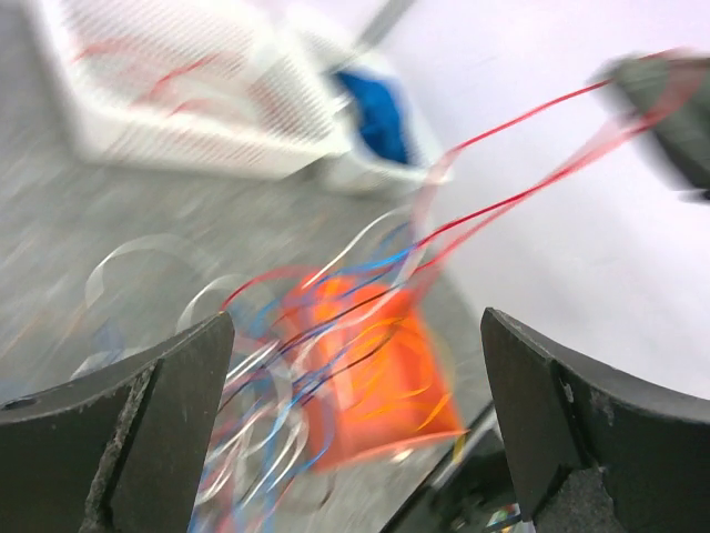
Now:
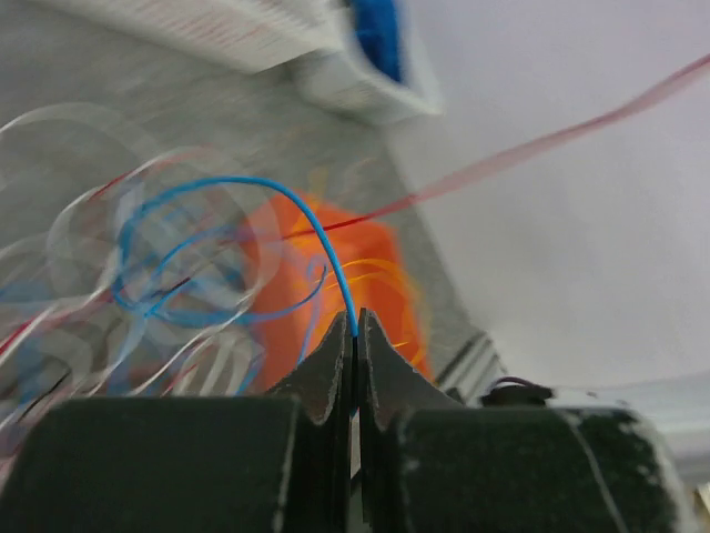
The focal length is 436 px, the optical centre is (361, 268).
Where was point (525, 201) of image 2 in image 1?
[537, 246]
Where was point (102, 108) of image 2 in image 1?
[169, 233]
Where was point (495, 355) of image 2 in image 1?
hidden
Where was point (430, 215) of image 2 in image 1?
[454, 270]
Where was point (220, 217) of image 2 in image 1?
[263, 302]
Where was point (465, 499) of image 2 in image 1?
on the gripper
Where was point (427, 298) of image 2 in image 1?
[457, 347]
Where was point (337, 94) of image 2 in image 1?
[352, 182]
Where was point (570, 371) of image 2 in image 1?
hidden
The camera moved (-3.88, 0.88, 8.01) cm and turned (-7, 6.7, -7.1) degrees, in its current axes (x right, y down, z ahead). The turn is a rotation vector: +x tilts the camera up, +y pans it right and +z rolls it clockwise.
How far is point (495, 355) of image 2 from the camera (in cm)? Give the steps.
In image 1: hidden, so can't triangulate
Depth by eye ≈ 78.4 cm
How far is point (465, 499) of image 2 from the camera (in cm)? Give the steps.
In image 1: it moves with the camera, so can't triangulate
Depth by eye ≈ 2.9 cm
